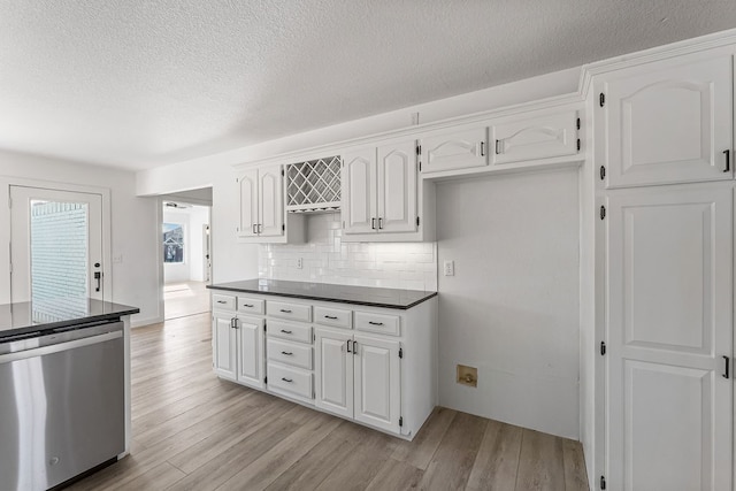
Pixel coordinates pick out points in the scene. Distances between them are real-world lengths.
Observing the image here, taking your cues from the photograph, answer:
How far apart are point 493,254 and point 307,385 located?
1.77m

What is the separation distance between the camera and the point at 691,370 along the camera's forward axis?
1.57 metres

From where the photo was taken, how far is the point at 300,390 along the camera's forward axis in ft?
8.87

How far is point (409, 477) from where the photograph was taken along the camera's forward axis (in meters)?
1.96

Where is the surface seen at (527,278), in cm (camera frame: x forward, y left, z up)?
(243, -115, -24)

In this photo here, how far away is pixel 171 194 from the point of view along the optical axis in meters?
5.52

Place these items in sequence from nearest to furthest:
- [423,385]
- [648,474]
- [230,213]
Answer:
[648,474] < [423,385] < [230,213]

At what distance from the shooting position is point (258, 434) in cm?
238

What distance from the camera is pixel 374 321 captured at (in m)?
2.35

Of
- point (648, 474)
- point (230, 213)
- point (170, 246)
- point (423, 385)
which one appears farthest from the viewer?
point (170, 246)

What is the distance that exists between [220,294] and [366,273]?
1.39 metres

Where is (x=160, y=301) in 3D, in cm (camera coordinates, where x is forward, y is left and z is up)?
(558, 343, -93)

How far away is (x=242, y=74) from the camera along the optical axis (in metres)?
2.25

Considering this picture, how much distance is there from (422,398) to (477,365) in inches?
19.8

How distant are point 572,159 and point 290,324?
230 cm

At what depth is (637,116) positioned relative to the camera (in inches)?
65.4

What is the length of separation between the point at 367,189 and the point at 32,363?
87.9 inches

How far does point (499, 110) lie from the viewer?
220cm

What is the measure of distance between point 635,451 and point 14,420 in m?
3.05

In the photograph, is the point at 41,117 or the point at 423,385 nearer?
the point at 423,385

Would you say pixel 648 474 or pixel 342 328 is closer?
pixel 648 474

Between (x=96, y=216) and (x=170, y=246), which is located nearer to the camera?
(x=96, y=216)

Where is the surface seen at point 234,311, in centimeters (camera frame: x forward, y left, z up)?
(307, 122, -60)
